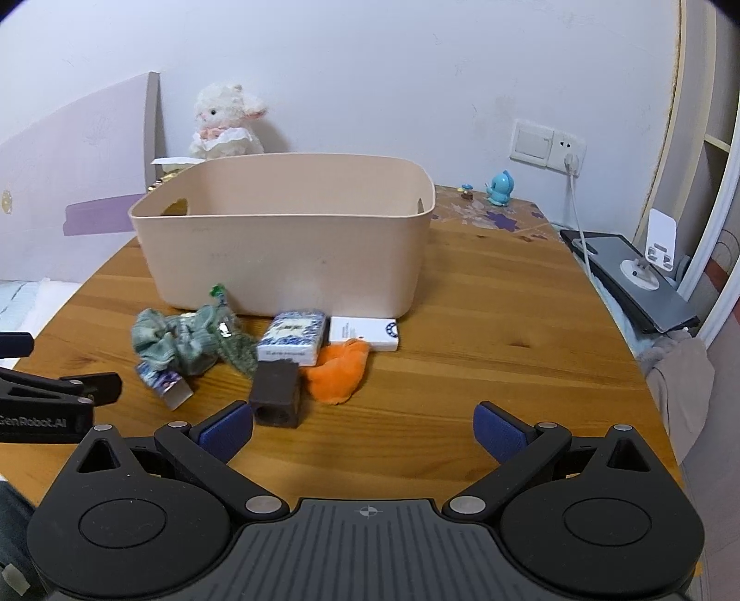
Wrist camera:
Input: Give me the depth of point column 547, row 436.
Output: approximately 8.2 centimetres
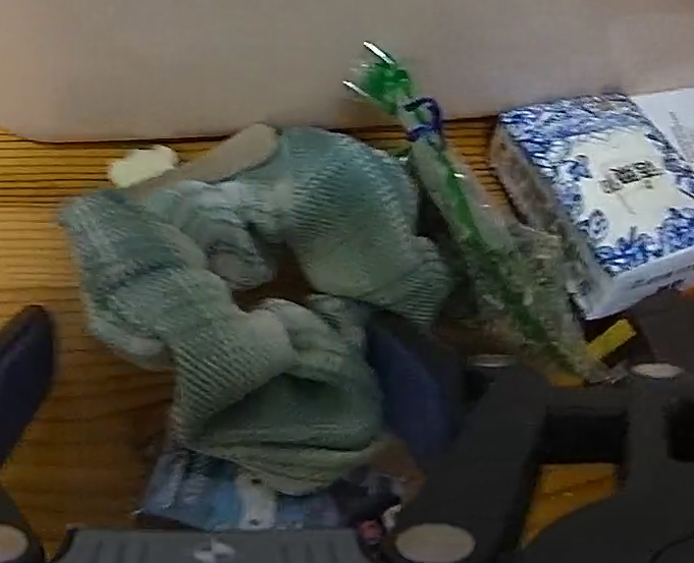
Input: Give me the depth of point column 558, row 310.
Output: approximately 16.1 centimetres
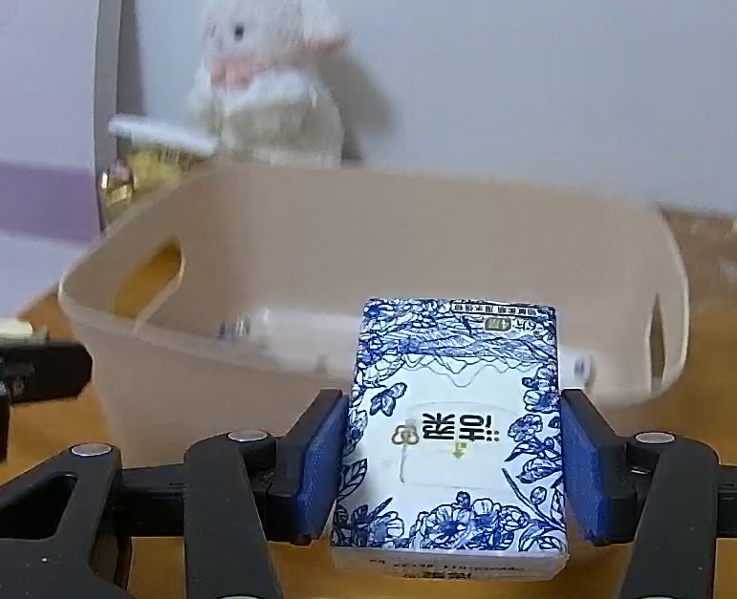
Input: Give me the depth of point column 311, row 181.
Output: approximately 44.8 centimetres
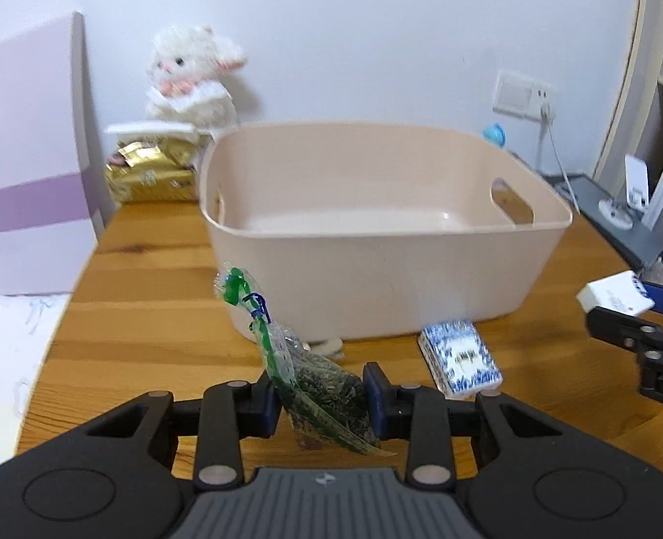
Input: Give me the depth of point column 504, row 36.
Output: approximately 53.8 centimetres
